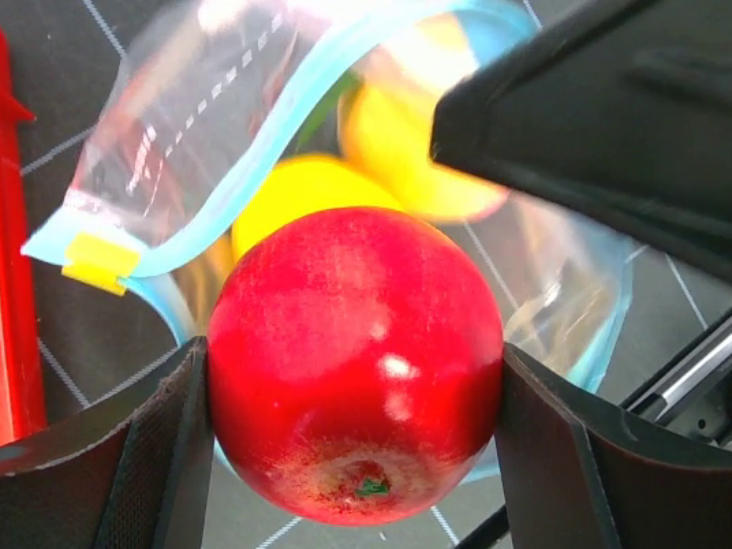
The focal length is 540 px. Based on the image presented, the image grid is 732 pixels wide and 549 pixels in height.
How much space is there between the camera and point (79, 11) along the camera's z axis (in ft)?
0.844

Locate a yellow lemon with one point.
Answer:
(297, 187)

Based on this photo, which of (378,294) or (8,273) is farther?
(8,273)

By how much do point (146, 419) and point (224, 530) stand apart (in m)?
0.206

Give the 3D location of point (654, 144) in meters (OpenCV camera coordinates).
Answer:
(0.042, -0.019, 0.078)

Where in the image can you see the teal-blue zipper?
(268, 148)

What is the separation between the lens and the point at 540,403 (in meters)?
0.104

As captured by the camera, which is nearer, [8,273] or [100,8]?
[8,273]

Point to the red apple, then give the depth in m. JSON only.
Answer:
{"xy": [354, 351], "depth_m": 0.107}

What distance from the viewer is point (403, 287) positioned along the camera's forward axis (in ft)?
0.375

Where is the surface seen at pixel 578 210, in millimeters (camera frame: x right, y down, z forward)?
(34, -10, 87)

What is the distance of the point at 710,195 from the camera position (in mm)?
77

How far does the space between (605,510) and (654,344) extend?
0.958 feet

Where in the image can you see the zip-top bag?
(179, 105)

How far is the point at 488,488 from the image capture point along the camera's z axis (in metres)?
0.301

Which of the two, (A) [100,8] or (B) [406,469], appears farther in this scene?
(A) [100,8]

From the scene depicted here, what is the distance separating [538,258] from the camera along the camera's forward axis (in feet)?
1.019

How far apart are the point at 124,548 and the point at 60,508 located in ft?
0.072

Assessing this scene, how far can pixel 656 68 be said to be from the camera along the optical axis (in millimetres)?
74

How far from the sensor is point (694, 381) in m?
0.328
